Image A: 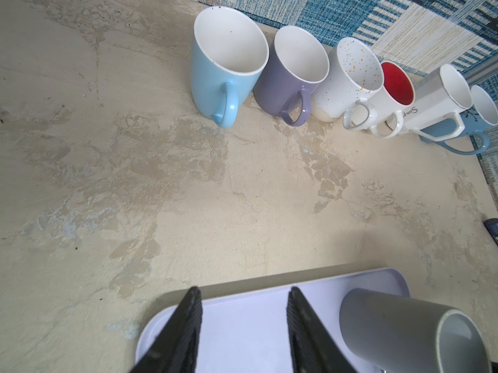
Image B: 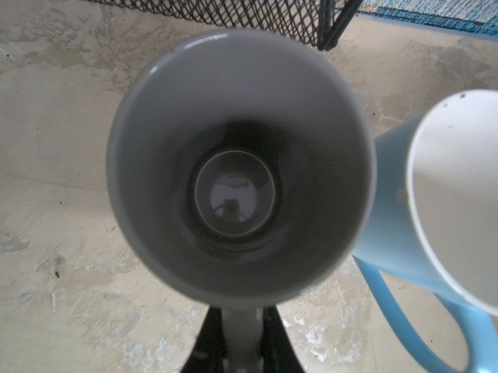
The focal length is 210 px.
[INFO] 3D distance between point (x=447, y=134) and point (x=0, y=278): 30.0 cm
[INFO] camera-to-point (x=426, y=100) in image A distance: 36.3 cm
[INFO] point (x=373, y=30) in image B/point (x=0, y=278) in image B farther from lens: point (x=373, y=30) in image B
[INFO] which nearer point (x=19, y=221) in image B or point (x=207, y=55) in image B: point (x=207, y=55) in image B
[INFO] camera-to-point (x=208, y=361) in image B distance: 6.5 cm
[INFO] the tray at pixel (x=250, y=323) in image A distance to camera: 24.9 cm
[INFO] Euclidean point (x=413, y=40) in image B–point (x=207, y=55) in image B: 25.7 cm
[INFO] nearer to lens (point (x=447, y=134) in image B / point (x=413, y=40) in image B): point (x=447, y=134) in image B
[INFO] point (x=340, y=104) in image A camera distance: 32.0 cm
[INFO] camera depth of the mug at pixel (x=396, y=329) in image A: 22.6 cm
